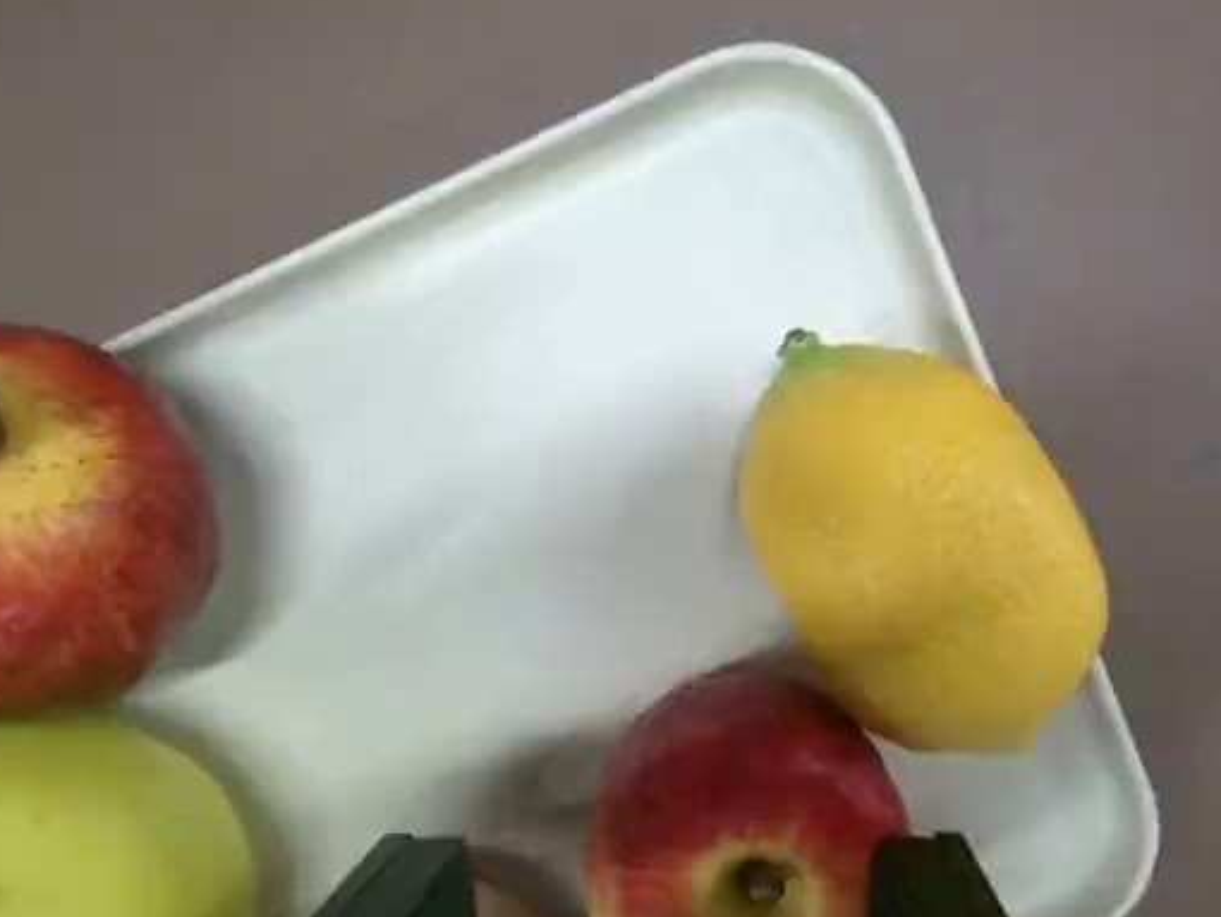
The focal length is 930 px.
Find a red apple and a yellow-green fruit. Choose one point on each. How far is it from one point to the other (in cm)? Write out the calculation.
Red apple: at (89, 506), depth ≈ 16.4 cm
Yellow-green fruit: at (913, 520), depth ≈ 15.7 cm
Offset across the image ≈ 14.5 cm
Depth offset = 16.4 − 15.7 = 0.7 cm
Distance = √(offset across the image² + depth offset²) = √(14.5² + 0.7²) = 14.5 cm
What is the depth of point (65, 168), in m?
0.21
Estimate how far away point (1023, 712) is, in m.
0.17
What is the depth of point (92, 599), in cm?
16.7
